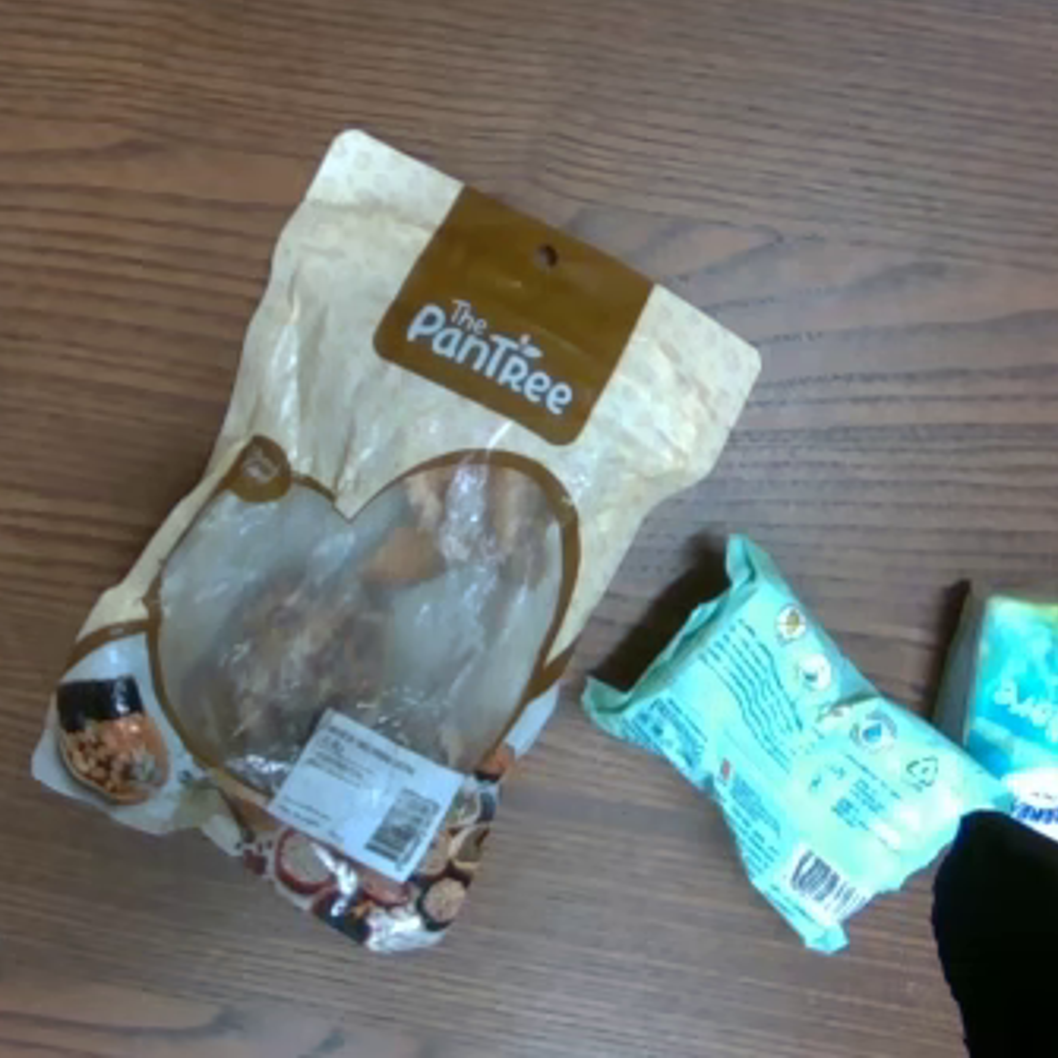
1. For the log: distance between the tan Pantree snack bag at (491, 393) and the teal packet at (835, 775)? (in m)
approx. 0.156 metres
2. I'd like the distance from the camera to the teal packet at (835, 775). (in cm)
approx. 31.0 centimetres
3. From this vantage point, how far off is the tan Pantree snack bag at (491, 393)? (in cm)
approx. 30.5 centimetres
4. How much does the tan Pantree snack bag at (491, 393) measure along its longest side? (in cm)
approx. 21.7 centimetres
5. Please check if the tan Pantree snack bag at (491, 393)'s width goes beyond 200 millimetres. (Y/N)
N
